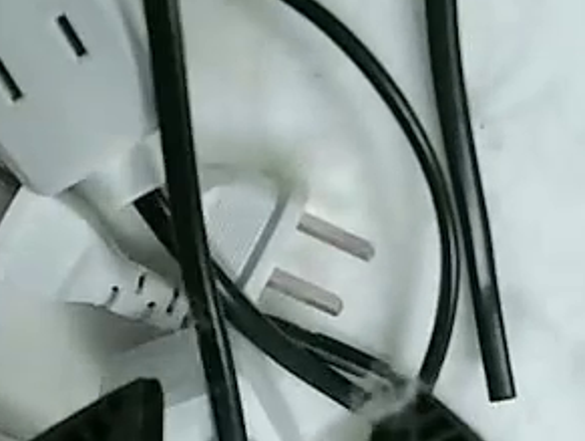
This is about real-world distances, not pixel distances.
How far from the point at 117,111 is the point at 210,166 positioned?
2.9 centimetres

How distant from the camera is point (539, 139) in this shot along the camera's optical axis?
16.9cm

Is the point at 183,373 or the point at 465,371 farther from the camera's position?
the point at 465,371

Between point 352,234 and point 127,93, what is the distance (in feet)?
0.176

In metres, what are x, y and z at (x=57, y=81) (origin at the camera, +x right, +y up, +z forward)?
(-0.036, 0.021, 0.138)

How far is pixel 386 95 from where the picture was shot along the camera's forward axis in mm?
162

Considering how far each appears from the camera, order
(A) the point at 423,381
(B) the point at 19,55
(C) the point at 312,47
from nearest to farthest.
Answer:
(B) the point at 19,55, (C) the point at 312,47, (A) the point at 423,381

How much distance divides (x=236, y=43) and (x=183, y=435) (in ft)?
0.227

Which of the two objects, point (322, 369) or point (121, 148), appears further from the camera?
point (322, 369)

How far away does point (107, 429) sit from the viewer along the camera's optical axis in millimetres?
119

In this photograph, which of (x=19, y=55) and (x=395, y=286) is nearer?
(x=19, y=55)

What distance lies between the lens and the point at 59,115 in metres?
0.139

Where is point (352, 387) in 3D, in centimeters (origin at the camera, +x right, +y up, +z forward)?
(1.2, -3.3, 18.0)

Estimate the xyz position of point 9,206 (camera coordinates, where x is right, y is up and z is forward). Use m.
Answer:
(-0.053, 0.003, 0.166)

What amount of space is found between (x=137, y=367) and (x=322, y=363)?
0.036 m

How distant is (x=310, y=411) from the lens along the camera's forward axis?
7.30 inches

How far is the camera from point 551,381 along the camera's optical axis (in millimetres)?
187

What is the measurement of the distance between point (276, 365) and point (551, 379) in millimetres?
56

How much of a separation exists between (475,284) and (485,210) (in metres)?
0.014

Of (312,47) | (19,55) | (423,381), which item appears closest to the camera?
(19,55)

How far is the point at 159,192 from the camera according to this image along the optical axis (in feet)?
0.523

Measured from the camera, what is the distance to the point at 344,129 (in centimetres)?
16.6

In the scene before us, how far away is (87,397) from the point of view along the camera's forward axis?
18.3 centimetres
